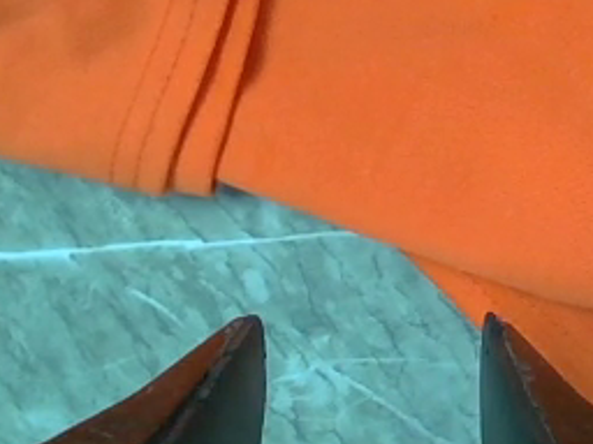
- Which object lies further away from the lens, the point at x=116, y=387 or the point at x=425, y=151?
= point at x=116, y=387
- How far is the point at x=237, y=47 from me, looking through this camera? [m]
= 0.220
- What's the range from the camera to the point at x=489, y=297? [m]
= 0.208
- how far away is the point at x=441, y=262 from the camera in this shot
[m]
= 0.209
